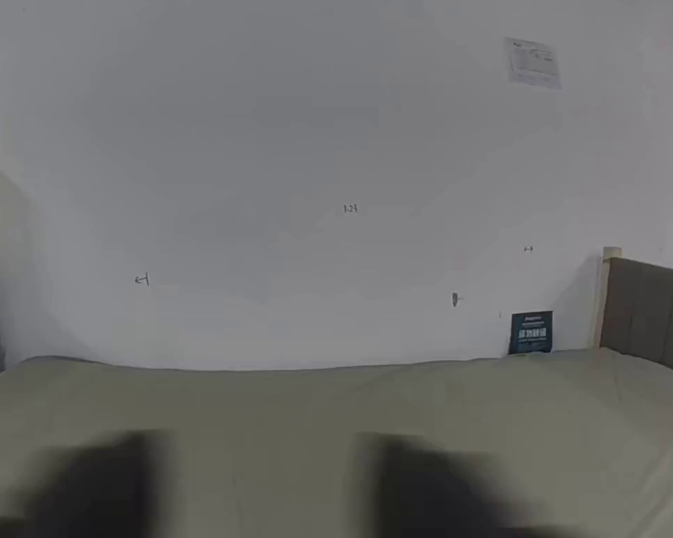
Give me the depth of point (360, 324). (in centimetres) Roughly is fine.
I'd estimate 118 cm.

Find the difference in distance from the camera, point (338, 39) versus point (560, 459). (in centimetres) Roughly is fine.
by 44 cm

Work out how far point (256, 265) is from the camera's viewpoint. (in centimetres) Roughly is fine.
The camera is 113 cm from point (256, 265).

I'd like to know which is nearer the camera: point (527, 291) or point (182, 32).
The nearer one is point (182, 32).

Checking: how far is point (553, 1) from my camera right now? (in centimetres) Roughly is fine.
112 cm from the camera.

how far away is point (256, 265) from point (527, 291)
(in centimetres) Roughly is fine.
Somewhere around 89 cm.

